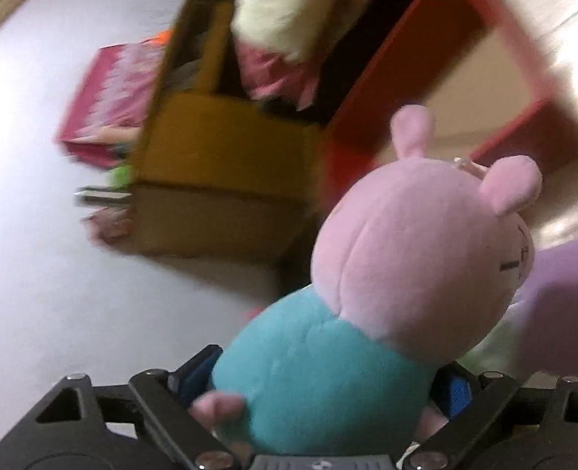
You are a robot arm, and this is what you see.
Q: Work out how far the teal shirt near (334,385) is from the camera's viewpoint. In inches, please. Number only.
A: 3.5
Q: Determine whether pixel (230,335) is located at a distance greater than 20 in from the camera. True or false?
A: True.
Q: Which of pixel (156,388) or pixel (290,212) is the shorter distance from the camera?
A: pixel (156,388)
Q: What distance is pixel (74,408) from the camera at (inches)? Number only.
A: 2.9
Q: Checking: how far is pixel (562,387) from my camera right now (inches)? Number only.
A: 2.6
